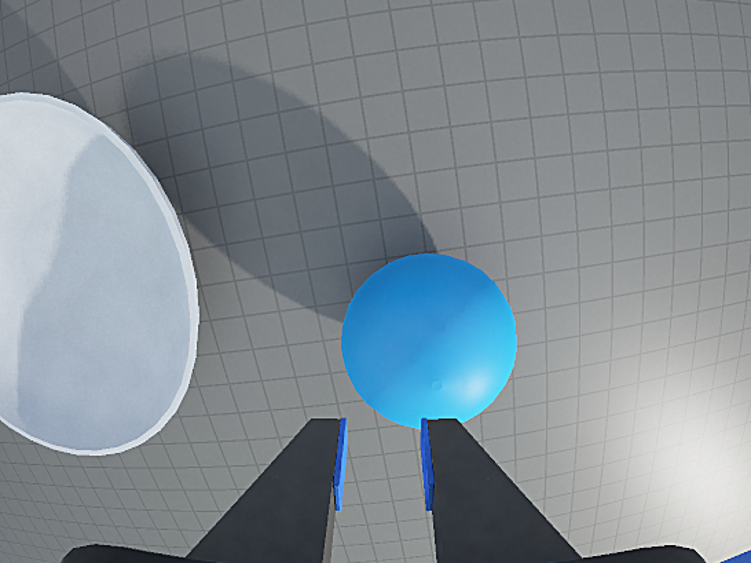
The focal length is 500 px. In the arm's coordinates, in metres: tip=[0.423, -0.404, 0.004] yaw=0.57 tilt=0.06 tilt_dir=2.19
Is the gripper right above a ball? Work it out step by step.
Ball: at (428, 340)
Going straight down, the gripper lands at: (384, 335)
Error right in the image ≈ 0.014 m
Error up in the image ≈ -0.001 m
Image right, in the arm's axes = (cos(yaw), sin(yaw)) = (cos(0.57), sin(0.57)) = (0.842, 0.540)
Image up, in the arm's axes = (-sin(yaw), cos(yaw)) = (-0.540, 0.842)
Move = error right × image right + error up × image up = 0.014 × (0.842, 0.540) + (-0.001) × (-0.540, 0.842) = (0.012, 0.007) m
New position = tip + move = (0.423, -0.404) + (0.012, 0.007) = (0.435, -0.397) m
Length of the move = √(0.012² + 0.007²) = 0.014 m
Lined up (within 0.02 m)? 0.014 < 0.02, so yes
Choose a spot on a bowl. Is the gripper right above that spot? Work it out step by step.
Bowl: at (55, 274)
Going straight down, the gripper lands at: (384, 335)
Error right in the image ≈ -0.164 m
Error up in the image ≈ 0.002 m
Image right, in the arm's axes = (cos(yaw), sin(yaw)) = (cos(0.57), sin(0.57)) = (0.842, 0.540)
Image up, in the arm's axes = (-sin(yaw), cos(yaw)) = (-0.540, 0.842)
Move = error right × image right + error up × image up = -0.164 × (0.842, 0.540) + 0.002 × (-0.540, 0.842) = (-0.139, -0.087) m
New position = tip + move = (0.423, -0.404) + (-0.139, -0.087) = (0.284, -0.491) m
Length of the move = √((-0.139)² + (-0.087)²) = 0.164 m
Lined up (within 0.02 m)? 0.164 ≥ 0.02, so no
